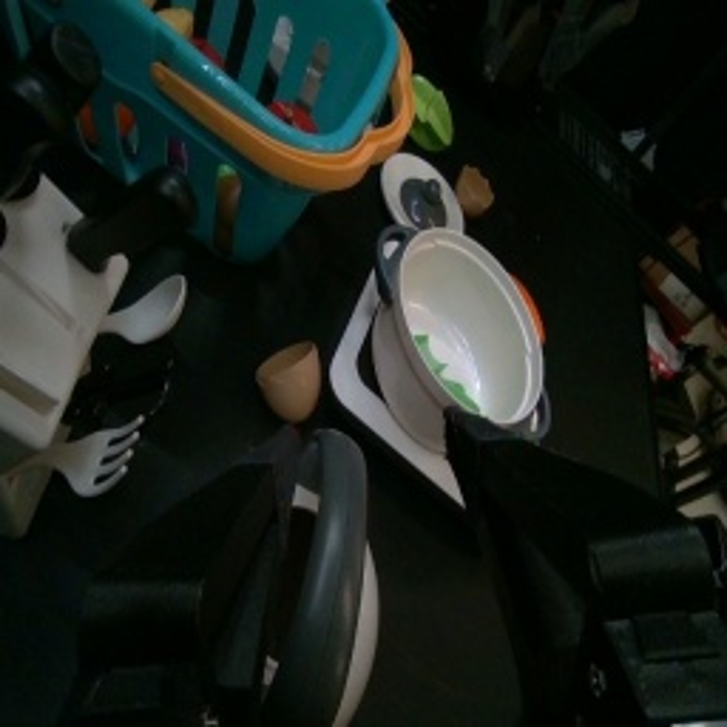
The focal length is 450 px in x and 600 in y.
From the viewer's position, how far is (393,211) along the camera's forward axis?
0.448 metres

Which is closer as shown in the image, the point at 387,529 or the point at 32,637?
the point at 32,637

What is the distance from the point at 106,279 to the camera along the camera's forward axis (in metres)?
0.181

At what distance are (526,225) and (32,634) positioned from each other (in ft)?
1.843

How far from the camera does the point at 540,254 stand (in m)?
0.559

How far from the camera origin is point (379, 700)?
0.911 ft

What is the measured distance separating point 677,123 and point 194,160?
91.0 cm

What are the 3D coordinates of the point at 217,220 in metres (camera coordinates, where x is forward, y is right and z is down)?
(0.301, -0.100, -0.075)

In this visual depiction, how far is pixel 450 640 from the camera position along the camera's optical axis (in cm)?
31.2

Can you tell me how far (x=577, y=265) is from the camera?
59.1 cm

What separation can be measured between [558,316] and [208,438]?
414 mm

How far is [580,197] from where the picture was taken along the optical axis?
0.666 meters

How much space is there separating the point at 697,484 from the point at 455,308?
1.860 metres

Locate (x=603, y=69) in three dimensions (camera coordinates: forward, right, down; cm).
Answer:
(78.9, 42.7, -40.0)

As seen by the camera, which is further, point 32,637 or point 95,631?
point 32,637

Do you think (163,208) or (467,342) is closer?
(163,208)

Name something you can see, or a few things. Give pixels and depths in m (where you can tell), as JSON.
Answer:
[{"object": "pot", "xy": [464, 319], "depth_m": 0.355}, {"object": "kettle", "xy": [330, 563]}]

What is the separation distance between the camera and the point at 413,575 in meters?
0.317
